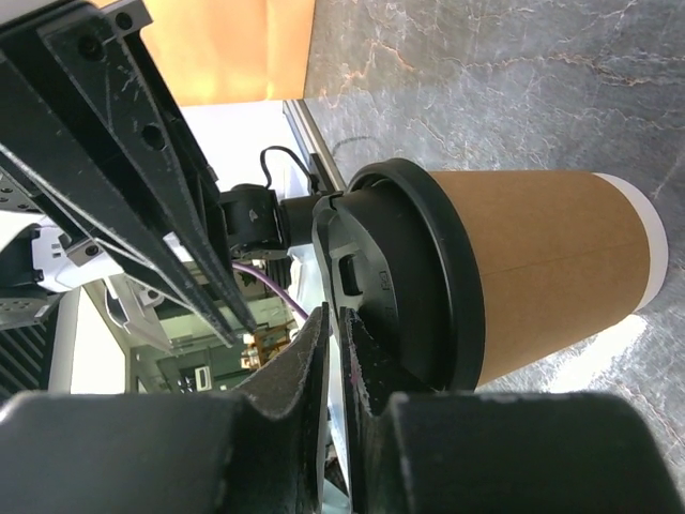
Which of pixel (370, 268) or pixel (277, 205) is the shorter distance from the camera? I'd say pixel (370, 268).
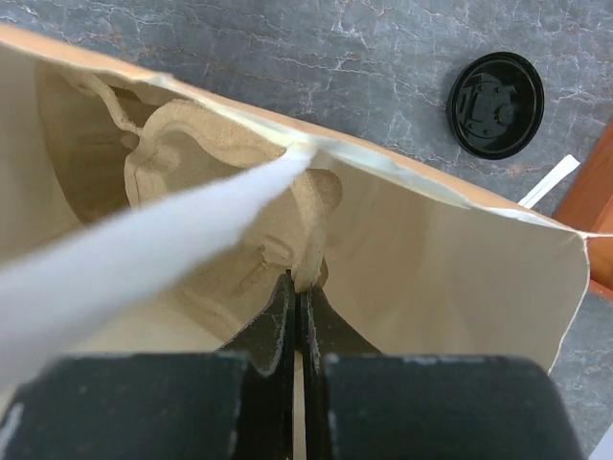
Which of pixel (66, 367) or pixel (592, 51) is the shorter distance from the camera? I'd say pixel (66, 367).
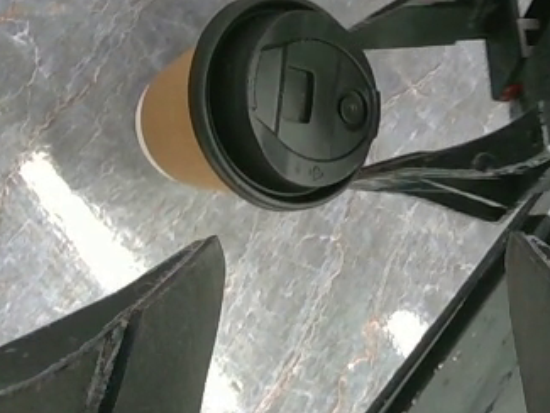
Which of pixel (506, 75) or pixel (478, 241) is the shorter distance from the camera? I'd say pixel (506, 75).
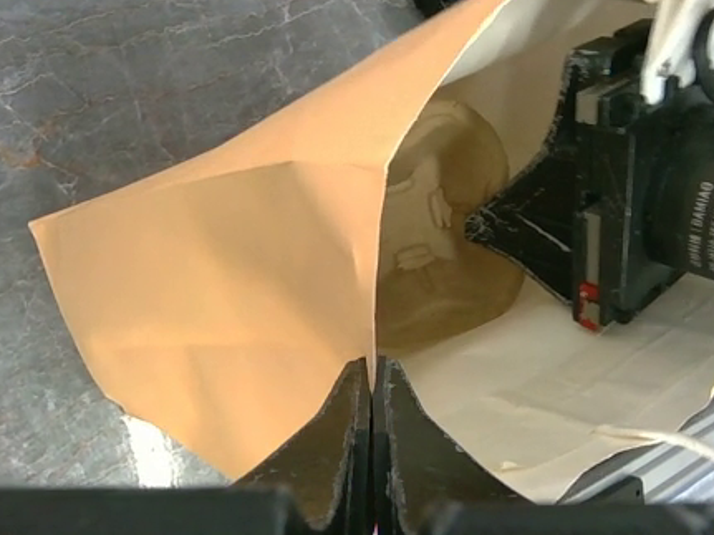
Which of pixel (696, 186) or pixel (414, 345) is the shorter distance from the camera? I'd say pixel (696, 186).
